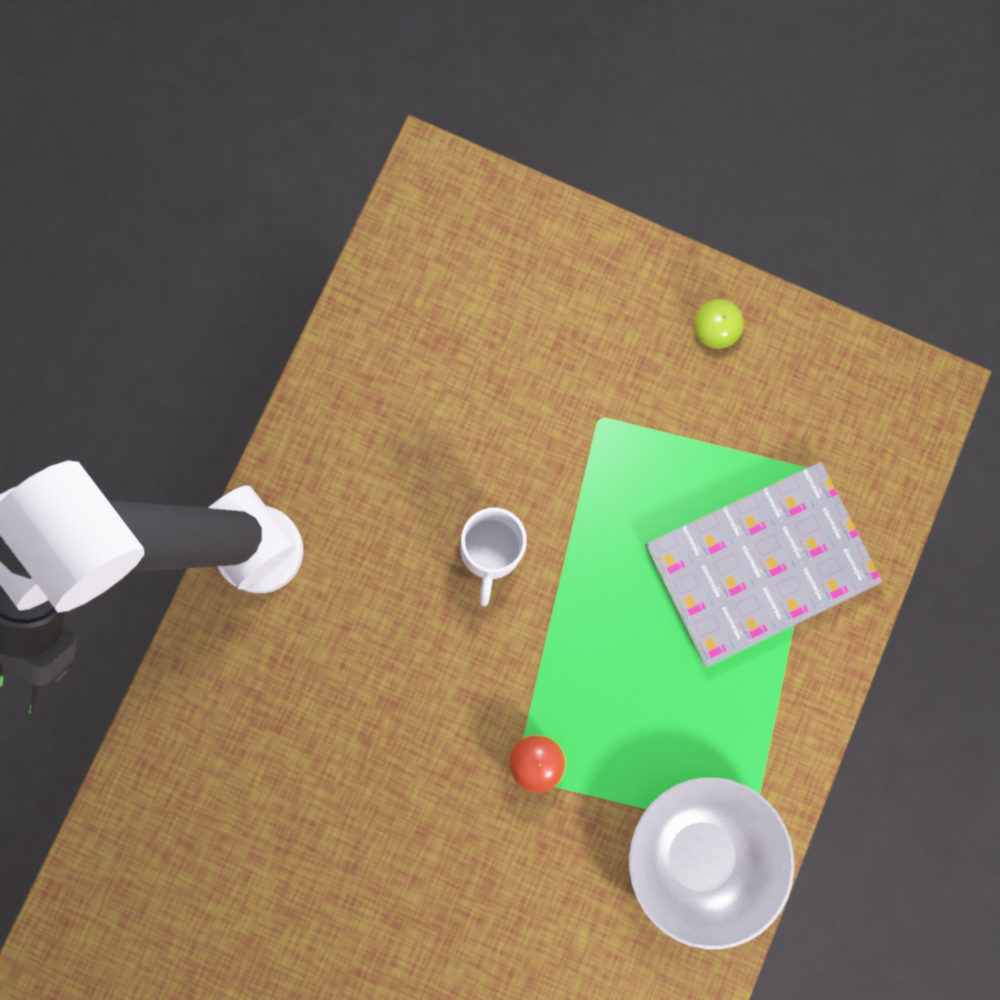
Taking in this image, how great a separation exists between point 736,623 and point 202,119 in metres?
1.655

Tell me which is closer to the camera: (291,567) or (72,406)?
(291,567)

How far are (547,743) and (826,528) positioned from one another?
1.407 feet

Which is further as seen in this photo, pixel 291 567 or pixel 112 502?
pixel 291 567

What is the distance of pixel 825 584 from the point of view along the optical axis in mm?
1529

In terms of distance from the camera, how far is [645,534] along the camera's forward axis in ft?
5.094

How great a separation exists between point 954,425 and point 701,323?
35.0 centimetres

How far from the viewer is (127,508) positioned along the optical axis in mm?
1025

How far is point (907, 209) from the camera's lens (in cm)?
261.7

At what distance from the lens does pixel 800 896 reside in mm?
2394

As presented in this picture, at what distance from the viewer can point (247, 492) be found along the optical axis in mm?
1382

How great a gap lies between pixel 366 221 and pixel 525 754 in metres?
0.688

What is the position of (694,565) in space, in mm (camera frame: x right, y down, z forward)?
(234, 79, 1525)

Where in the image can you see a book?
(762,564)

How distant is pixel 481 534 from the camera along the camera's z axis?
1.540 meters

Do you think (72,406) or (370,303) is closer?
(370,303)

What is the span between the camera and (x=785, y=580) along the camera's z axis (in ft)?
5.012

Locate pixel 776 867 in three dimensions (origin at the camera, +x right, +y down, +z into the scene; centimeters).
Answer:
(31.9, 42.5, 146.5)
